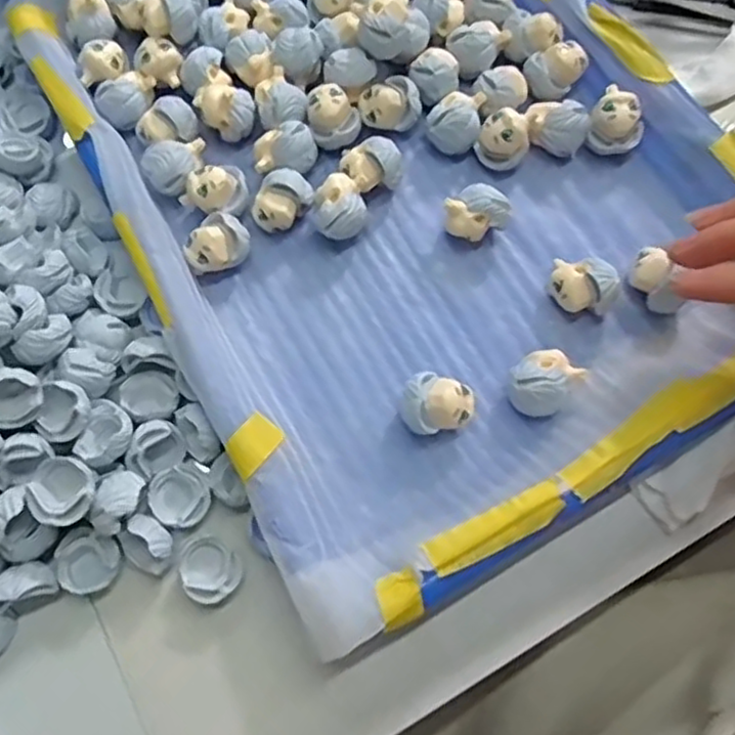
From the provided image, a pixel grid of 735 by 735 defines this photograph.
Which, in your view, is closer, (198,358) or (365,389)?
(198,358)

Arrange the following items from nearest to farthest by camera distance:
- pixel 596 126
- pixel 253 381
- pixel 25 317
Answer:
pixel 25 317, pixel 253 381, pixel 596 126

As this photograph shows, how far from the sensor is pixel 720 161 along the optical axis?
1.010ft

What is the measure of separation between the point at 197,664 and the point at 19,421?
0.378 ft

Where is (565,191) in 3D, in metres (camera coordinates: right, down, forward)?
(0.091, -0.082, 0.326)

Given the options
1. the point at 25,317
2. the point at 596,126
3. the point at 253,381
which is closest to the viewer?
the point at 25,317

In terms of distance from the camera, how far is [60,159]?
316mm

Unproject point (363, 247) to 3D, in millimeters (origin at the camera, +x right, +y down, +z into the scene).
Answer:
(-2, -56, 314)

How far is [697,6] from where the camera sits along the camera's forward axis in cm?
35.3

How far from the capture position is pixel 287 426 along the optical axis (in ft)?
0.95

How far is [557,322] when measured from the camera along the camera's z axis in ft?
1.02

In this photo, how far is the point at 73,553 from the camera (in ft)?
0.89

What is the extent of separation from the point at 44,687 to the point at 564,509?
20.8 cm

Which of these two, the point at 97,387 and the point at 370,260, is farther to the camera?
the point at 370,260

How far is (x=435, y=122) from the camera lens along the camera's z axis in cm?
31.2

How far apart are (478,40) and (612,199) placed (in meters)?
0.10

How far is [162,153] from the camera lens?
0.973 feet

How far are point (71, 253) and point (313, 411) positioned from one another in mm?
125

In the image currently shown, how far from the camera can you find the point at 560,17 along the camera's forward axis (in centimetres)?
33.3

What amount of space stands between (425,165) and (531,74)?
6.7 centimetres

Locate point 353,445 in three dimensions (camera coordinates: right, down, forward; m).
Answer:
(-0.007, 0.031, 0.293)

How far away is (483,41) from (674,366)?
169mm
